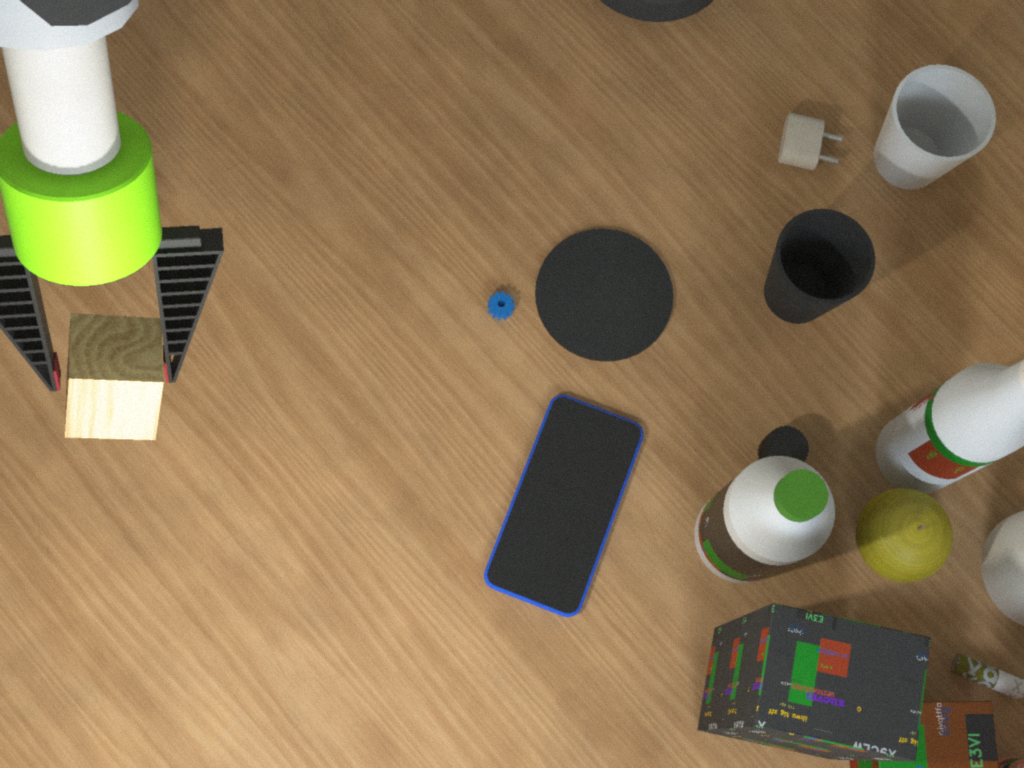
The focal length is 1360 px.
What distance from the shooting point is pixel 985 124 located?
989 millimetres

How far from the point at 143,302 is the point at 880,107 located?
583 mm

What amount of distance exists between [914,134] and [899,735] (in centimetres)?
49.4

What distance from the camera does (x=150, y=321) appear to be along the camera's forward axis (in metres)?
0.74

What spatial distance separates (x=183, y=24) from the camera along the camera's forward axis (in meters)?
1.05

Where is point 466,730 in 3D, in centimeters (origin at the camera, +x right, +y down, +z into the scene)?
(-3.1, 23.5, 92.5)

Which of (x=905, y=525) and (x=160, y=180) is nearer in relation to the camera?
(x=905, y=525)

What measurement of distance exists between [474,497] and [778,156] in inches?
13.95

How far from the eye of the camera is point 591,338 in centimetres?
99.8

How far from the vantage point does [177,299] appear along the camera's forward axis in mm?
699

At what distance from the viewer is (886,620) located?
96.1 centimetres

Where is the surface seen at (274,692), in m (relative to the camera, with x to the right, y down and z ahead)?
(-0.161, 0.209, 0.924)

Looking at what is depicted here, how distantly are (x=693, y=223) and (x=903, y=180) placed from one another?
0.533 ft

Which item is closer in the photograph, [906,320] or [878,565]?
[878,565]

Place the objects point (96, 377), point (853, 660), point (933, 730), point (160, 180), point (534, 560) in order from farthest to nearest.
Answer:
point (160, 180)
point (534, 560)
point (933, 730)
point (853, 660)
point (96, 377)

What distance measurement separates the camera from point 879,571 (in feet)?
3.08

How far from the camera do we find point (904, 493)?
936 mm

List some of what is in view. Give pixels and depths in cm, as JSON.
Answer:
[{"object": "block", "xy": [113, 377], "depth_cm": 70.8}, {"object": "cup", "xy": [818, 265], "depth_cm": 101.4}]
